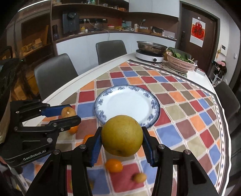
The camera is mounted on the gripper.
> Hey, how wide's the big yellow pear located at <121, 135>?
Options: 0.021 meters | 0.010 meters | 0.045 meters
0.045 meters
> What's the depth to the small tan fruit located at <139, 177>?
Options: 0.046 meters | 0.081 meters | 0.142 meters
0.142 meters
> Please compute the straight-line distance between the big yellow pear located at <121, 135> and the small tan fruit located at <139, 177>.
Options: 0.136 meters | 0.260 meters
0.136 meters
